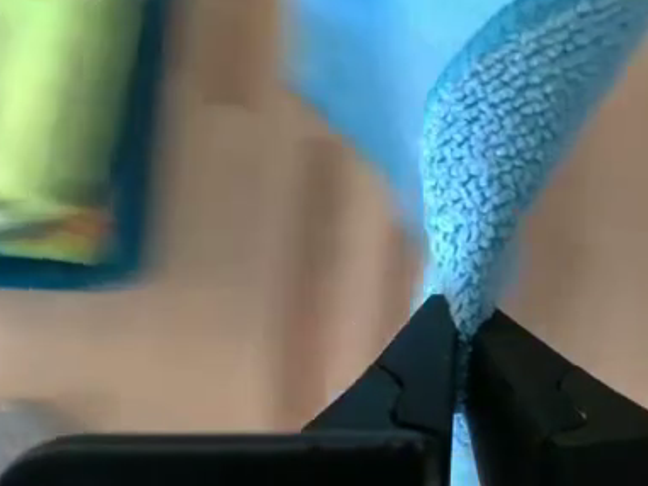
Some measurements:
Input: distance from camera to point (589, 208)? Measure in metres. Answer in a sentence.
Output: From the lens, point (589, 208) is about 0.335 metres away.
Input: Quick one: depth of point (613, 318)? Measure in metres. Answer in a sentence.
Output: The estimated depth of point (613, 318) from the camera is 0.324 metres.
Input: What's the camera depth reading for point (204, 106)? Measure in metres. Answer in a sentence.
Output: Along the camera's viewing axis, point (204, 106) is 0.406 metres out.
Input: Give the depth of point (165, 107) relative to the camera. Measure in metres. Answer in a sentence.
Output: From the viewpoint of this photo, point (165, 107) is 0.410 metres away.
